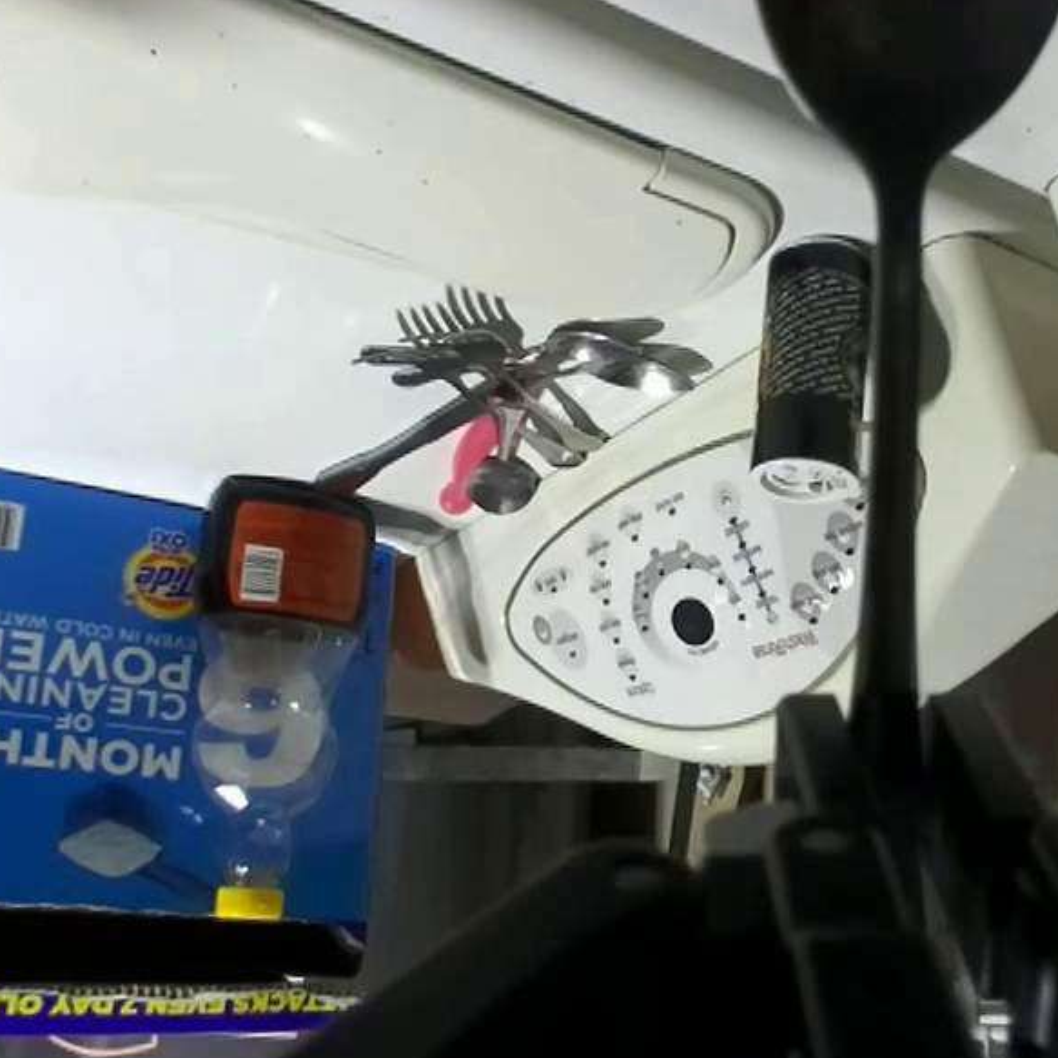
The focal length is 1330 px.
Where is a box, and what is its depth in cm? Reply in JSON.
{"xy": [28, 821], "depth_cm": 73.4}
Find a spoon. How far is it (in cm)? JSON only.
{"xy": [906, 31], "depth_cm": 16.5}
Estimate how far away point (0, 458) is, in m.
0.761
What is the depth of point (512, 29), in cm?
39.8
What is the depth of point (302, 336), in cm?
59.0
